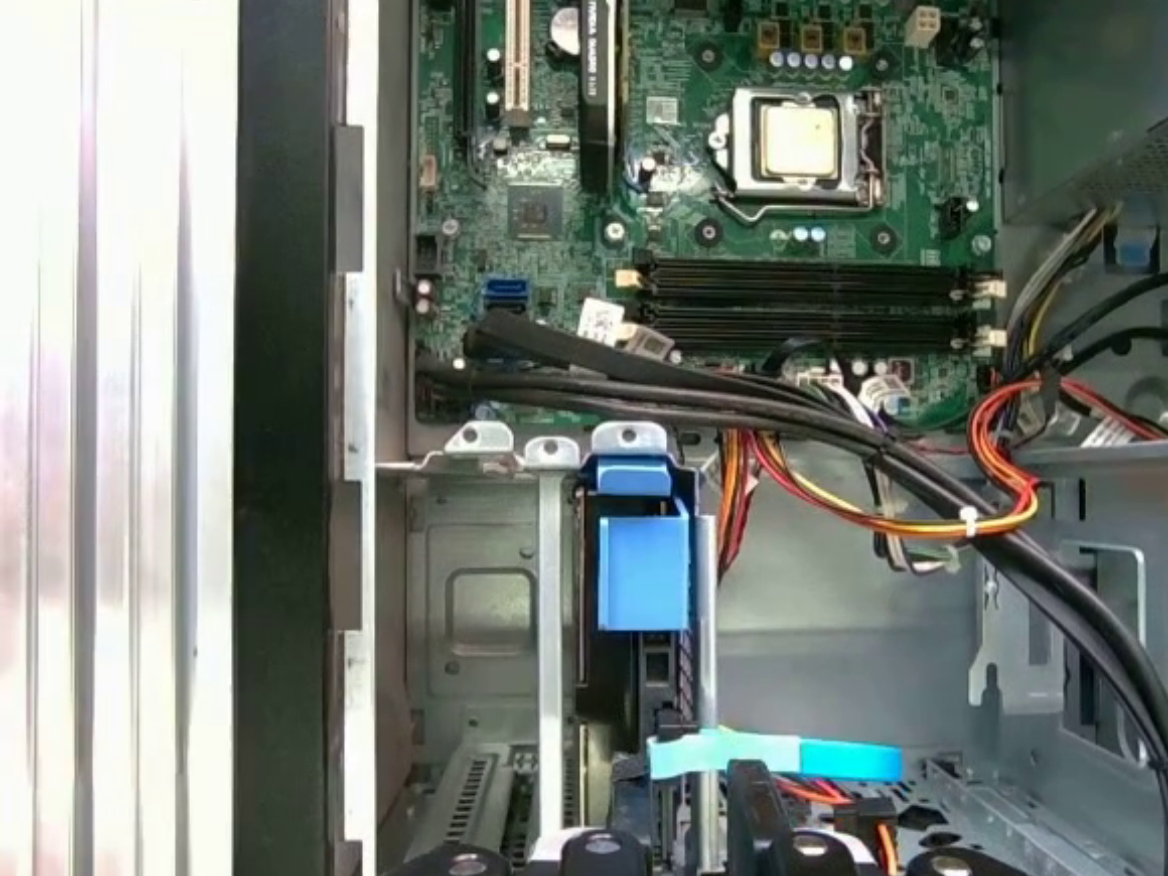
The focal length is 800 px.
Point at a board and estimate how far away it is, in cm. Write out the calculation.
Position in the image: (508, 210)
Opposite edges: (415, 171), (993, 171)
Size in the image = 993 - 415 = 578 px
Physical size ≈ 24.5 cm
Distance = focal length · physical size / size in the image = 800 · 24.5 / 578 = 33.9 cm
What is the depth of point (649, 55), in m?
0.331
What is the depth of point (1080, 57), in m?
0.297
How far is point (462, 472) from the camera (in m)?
0.217
